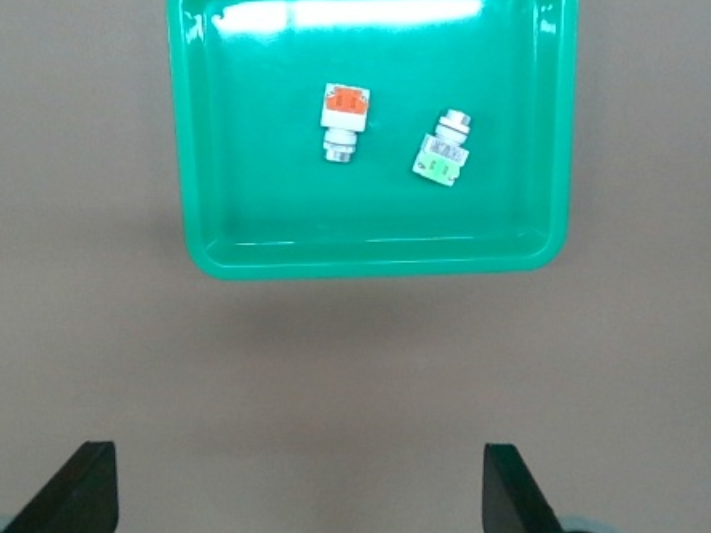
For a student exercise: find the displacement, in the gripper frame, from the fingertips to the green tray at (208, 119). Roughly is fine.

105mm to the left, 119mm up, 384mm forward

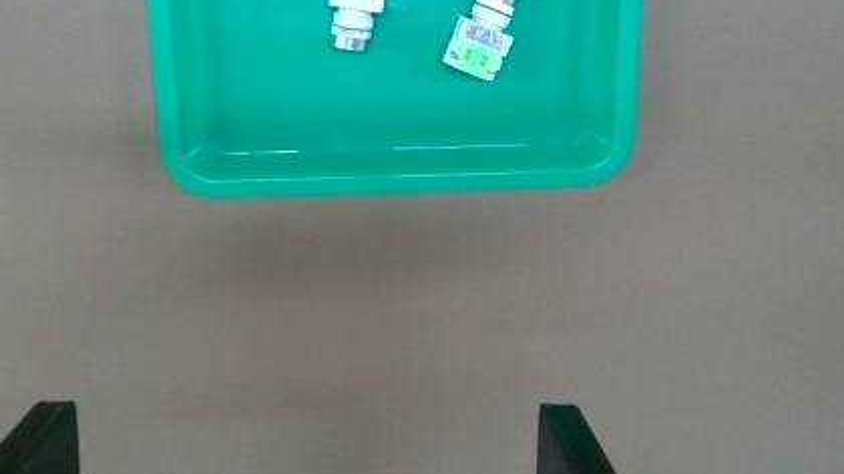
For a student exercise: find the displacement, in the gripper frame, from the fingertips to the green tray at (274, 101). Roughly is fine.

52mm to the left, 46mm up, 405mm forward

